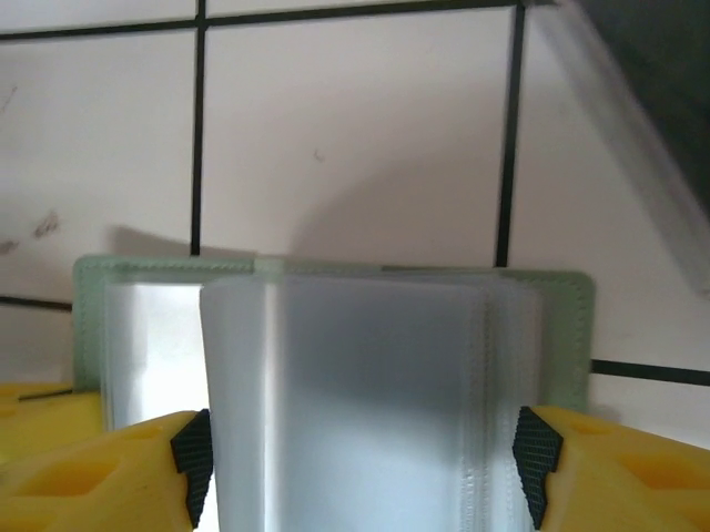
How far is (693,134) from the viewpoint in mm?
110

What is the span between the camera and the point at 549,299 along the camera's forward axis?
12.3 cm

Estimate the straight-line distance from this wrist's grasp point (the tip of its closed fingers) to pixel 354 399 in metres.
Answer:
0.020

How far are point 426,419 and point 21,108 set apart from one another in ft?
0.599

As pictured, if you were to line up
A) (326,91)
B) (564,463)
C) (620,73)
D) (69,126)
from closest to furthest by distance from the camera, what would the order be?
(564,463) → (620,73) → (326,91) → (69,126)

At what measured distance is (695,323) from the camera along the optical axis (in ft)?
0.375

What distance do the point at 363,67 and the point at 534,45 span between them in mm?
48

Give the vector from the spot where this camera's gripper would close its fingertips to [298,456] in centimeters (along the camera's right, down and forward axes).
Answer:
(-1.7, 1.5, 2.2)

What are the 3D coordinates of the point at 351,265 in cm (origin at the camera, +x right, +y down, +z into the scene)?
(-0.1, -0.2, 13.6)

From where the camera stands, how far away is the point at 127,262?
15.7 centimetres

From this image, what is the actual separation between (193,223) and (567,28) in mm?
127

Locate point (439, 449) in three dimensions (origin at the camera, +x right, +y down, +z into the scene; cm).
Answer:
(2.2, 4.6, 11.2)

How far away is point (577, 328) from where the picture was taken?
0.121 m

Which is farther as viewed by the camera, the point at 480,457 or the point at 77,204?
the point at 77,204

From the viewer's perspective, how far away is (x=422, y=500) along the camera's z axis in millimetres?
113

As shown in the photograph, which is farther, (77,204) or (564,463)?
(77,204)

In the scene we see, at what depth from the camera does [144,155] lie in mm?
152

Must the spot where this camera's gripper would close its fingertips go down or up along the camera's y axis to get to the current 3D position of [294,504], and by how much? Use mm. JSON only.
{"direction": "down", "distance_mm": 28}

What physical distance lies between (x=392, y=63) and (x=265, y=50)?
0.041m

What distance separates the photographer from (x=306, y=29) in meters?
0.135

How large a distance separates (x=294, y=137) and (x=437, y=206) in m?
0.050

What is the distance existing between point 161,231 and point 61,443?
72 mm

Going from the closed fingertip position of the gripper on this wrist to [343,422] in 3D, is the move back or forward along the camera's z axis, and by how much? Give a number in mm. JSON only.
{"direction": "forward", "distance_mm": 20}

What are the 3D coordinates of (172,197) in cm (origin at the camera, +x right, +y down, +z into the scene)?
(-6.3, -2.5, 15.0)

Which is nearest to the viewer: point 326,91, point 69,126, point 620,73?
point 620,73

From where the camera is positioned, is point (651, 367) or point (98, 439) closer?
point (98, 439)

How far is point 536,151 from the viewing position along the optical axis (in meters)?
0.121
